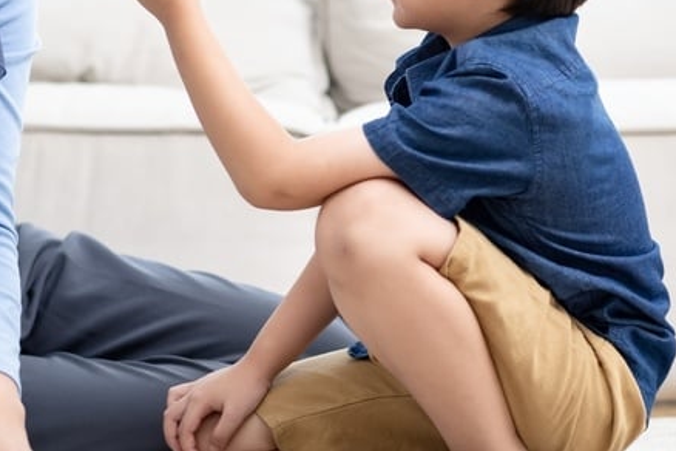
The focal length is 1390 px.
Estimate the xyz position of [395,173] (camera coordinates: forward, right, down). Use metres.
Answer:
(1.14, 0.05, -0.04)

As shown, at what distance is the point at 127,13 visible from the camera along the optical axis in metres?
2.34

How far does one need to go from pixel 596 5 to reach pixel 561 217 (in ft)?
4.01

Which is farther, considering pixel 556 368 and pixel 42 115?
pixel 42 115

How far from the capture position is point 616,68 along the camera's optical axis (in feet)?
7.55

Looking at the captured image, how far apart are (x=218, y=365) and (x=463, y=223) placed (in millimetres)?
448

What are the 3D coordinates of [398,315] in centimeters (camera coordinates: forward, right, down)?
(112, 5, 7)

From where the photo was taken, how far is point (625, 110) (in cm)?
189

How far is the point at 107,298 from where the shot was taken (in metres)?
1.53

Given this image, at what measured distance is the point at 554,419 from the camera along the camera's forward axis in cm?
114

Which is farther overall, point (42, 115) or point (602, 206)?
point (42, 115)

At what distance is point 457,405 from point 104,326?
0.52 metres

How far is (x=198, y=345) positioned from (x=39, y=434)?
214 mm

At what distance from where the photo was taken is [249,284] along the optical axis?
70.5 inches

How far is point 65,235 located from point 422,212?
0.73 m

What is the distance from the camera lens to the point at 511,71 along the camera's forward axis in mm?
1121

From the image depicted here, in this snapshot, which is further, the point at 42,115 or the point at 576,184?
the point at 42,115

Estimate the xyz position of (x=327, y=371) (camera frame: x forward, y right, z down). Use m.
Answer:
(1.28, -0.01, 0.13)

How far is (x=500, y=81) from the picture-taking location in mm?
1119

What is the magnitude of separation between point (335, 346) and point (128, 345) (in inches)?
8.8

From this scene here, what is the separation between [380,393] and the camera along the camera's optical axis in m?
1.26
